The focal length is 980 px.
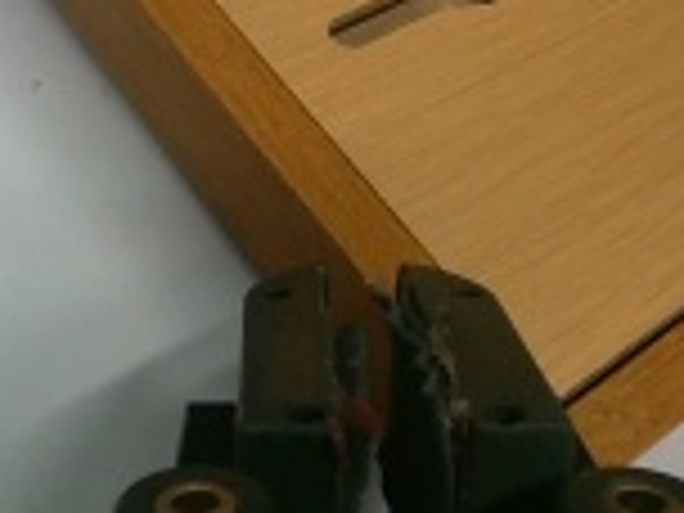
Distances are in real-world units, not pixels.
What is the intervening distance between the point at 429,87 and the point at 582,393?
0.041m

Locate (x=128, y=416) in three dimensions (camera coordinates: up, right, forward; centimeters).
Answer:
(-2.0, -2.6, 11.7)

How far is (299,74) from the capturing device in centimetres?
12.4

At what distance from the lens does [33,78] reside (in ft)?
0.464

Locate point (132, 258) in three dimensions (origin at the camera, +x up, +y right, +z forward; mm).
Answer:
(0, -28, 129)

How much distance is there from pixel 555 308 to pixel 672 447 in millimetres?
40

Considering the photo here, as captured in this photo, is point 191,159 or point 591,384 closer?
point 591,384

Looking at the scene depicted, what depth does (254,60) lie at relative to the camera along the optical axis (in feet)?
0.405

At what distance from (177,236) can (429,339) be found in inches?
2.26

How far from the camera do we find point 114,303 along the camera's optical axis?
0.409 ft

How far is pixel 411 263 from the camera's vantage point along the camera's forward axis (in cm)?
9.9

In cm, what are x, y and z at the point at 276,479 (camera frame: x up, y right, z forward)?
(-1.7, -0.5, 7.3)

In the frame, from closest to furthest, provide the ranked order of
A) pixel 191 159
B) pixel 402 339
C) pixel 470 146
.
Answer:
pixel 402 339 < pixel 470 146 < pixel 191 159

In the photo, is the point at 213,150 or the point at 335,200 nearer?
the point at 335,200

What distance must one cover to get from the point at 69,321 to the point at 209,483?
2.41 inches

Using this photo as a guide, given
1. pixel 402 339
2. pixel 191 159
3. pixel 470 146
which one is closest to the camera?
pixel 402 339

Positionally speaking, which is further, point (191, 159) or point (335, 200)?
point (191, 159)

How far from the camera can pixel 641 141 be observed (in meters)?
0.131

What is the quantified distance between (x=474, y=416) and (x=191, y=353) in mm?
57

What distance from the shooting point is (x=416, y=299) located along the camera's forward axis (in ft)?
0.298

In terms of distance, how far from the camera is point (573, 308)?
103mm

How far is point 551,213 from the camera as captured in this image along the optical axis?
0.108 m

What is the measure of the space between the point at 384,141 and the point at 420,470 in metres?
0.041
